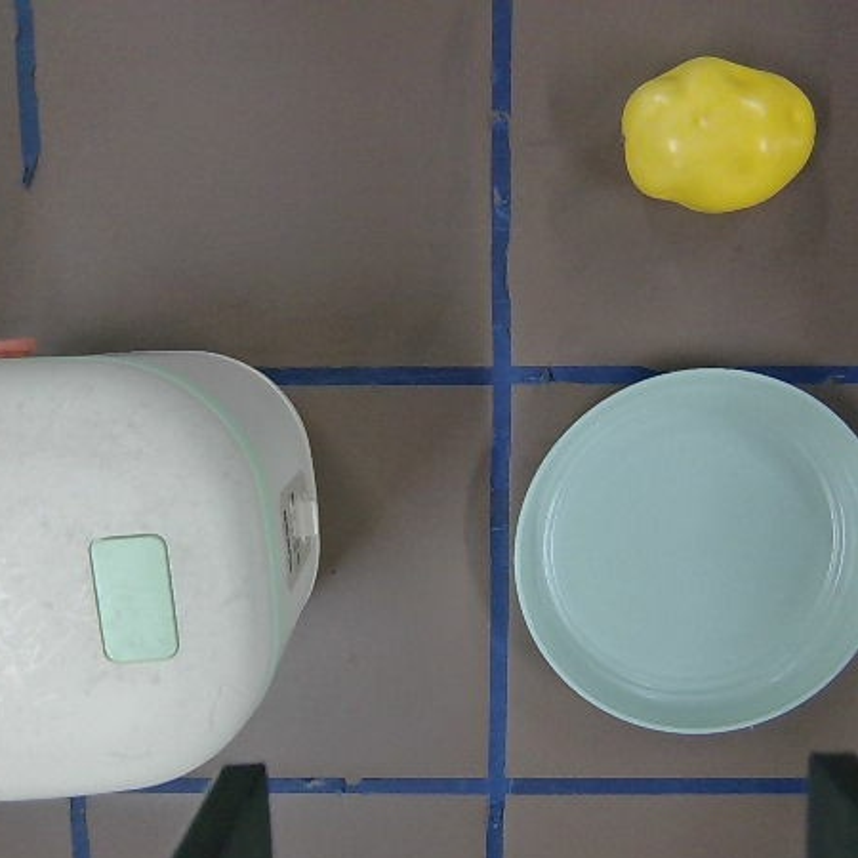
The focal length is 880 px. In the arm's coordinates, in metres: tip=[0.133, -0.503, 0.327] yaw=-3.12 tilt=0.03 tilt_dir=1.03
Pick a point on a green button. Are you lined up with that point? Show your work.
Green button: at (130, 567)
Spot straight below the gripper: (500, 490)
Gap right in the image: about -0.133 m
Gap up in the image: about 0.006 m (as if seen from straight overhead; perspective puts the point's pixel below the landing spot)
Image right, in the arm's axes = (cos(yaw), sin(yaw)) = (cos(-3.12), sin(-3.12)) = (-1.000, -0.022)
Image up, in the arm's axes = (-sin(yaw), cos(yaw)) = (0.022, -1.000)
Move = gap right * image right + gap up * image up = -0.133 * (-1.000, -0.022) + 0.006 * (0.022, -1.000) = (0.133, -0.003) m
New position = tip + move = (0.133, -0.503) + (0.133, -0.003) = (0.266, -0.506) m
Length of the move = sqrt(0.133^2 + (-0.003)^2) = 0.133 m
Lined up (within 0.02 m)? 0.133 >= 0.02, so no
